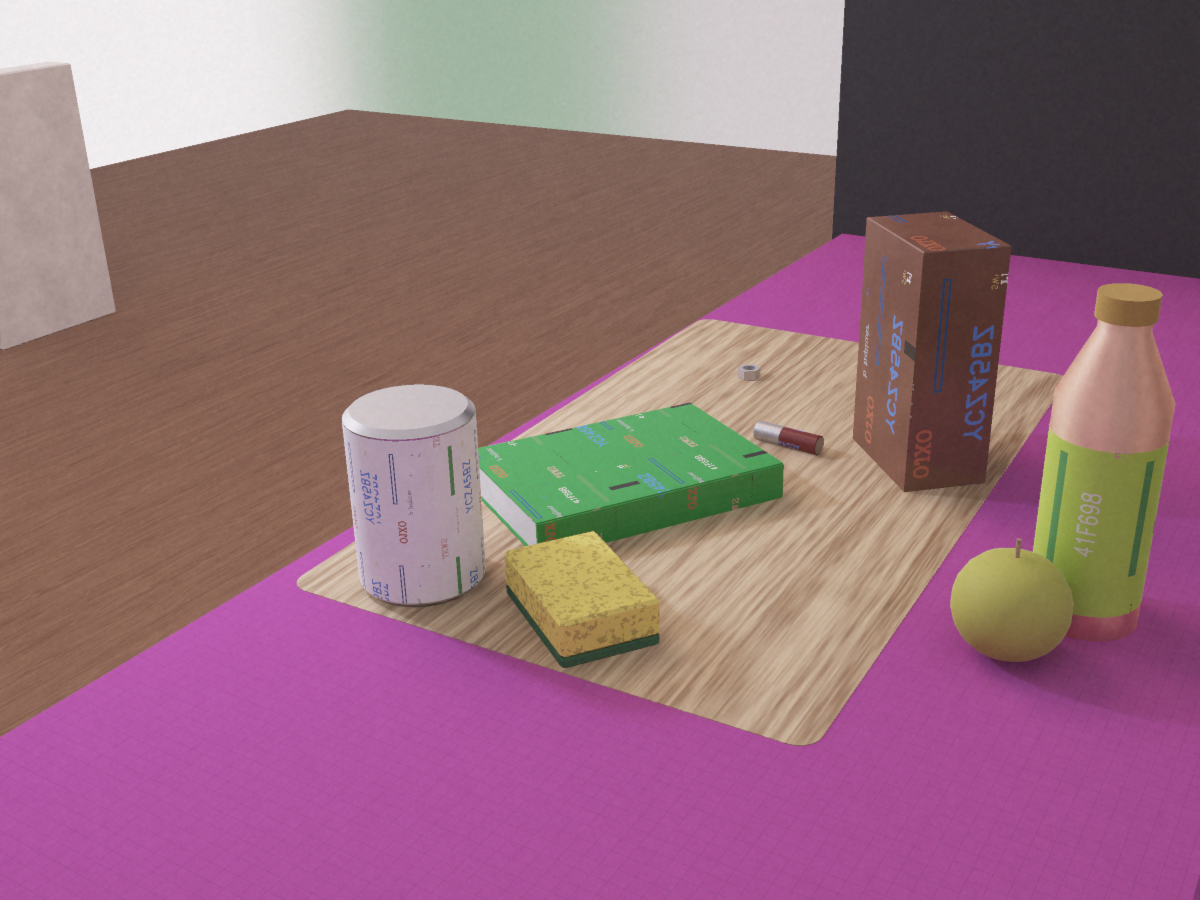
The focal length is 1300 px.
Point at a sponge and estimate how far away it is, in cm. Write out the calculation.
Pixel: (581, 599)
Edges: (522, 613), (641, 582)
Size in pixels = sqrt((641 - 522)^2 + (613 - 582)^2) = 123 px
Physical size ≈ 6.9 cm
Distance from the camera = focal length * physical size / size in pixels = 1300 * 6.9 / 123 = 72.9 cm
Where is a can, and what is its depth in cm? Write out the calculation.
Pixel: (415, 494)
Edges: (406, 385), (421, 606)
Size in pixels = sqrt((421 - 406)^2 + (606 - 385)^2) = 222 px
Physical size ≈ 12.6 cm
Distance from the camera = focal length * physical size / size in pixels = 1300 * 12.6 / 222 = 73.8 cm
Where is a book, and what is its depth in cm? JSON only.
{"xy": [625, 476], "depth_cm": 83.3}
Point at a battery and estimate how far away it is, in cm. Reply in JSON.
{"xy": [788, 437], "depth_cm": 91.9}
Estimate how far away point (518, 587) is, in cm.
72.5
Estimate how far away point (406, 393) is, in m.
0.74
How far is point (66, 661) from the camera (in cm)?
207.3
